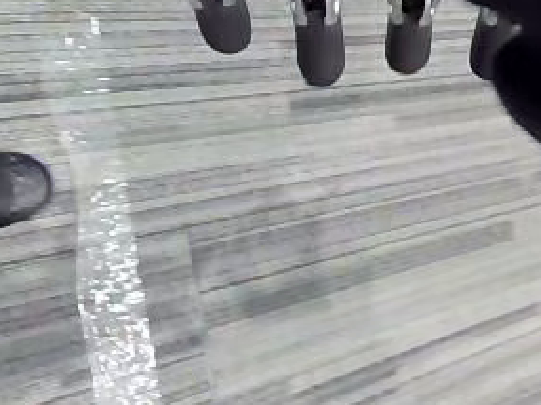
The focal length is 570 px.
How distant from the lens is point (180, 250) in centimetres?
62.6

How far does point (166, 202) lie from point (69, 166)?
9.4 cm

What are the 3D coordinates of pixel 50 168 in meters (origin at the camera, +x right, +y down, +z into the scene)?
(-0.196, -0.034, 0.579)

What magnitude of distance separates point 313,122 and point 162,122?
16.6cm

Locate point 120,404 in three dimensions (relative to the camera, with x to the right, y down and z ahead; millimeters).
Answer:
(-138, 193, 621)

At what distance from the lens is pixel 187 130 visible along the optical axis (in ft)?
2.022

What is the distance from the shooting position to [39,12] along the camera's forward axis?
1.828ft

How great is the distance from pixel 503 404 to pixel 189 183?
0.553 metres

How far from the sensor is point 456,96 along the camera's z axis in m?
0.738

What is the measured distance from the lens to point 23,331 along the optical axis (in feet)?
1.919

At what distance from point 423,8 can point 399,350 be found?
642 millimetres

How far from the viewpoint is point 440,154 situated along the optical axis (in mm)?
735

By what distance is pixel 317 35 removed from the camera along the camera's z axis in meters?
0.163

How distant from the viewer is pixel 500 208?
0.780 meters

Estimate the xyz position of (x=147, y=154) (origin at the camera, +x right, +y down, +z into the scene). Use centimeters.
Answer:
(-11.8, -4.8, 60.5)

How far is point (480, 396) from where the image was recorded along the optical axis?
792mm

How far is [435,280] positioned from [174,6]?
0.462m

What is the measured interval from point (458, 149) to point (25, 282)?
513 millimetres
